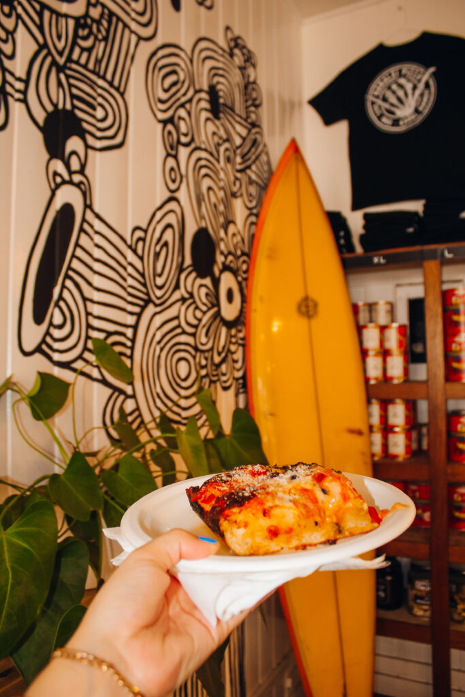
Seen from the camera, the white napkin located at [237, 584] lies at a depth of 43.9 cm.
At full length, the slice of pizza measures close to 16.2 cm.
